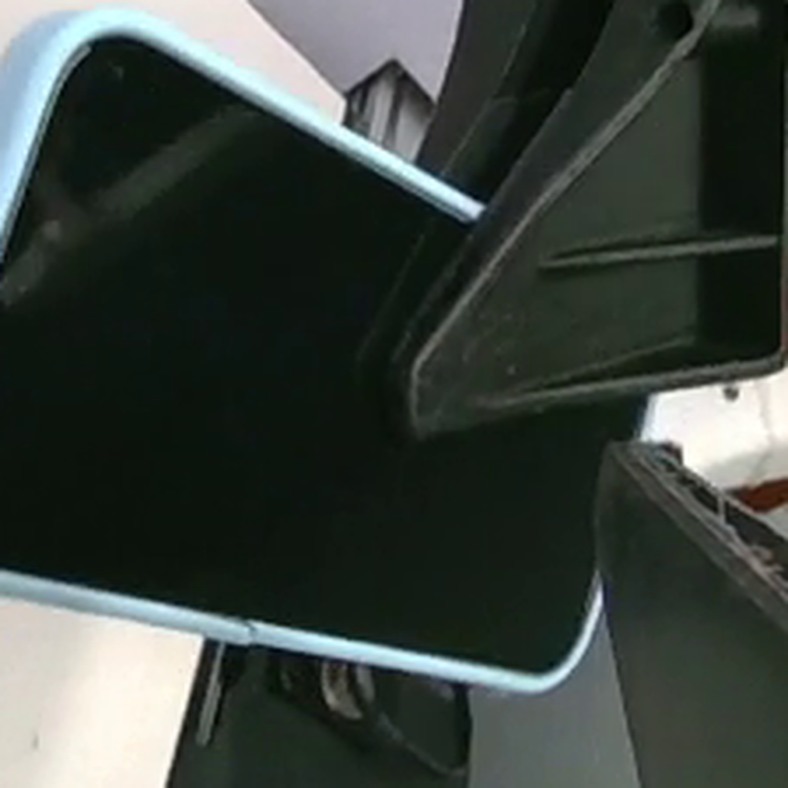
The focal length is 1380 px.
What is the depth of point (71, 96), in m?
0.17
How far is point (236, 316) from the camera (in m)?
0.19
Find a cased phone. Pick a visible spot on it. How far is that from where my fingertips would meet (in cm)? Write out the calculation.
Where the fingertips would meet: pixel (265, 465), depth ≈ 14.9 cm
Cased phone: pixel (145, 344), depth ≈ 18.2 cm
Forward = object depth - fingertip depth = 18.2 - 14.9 = 3.3 cm
Right of the fingertips ≈ -1.7 cm
Down from the fingertips ≈ -1.2 cm
Total distance = sqrt(forward^2 + right^2 + down^2) = sqrt(3.3^2 + (-1.7)^2 + (-1.2)^2) = 3.9 cm
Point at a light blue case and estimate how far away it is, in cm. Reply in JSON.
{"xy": [19, 99], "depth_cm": 16.6}
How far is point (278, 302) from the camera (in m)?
0.20
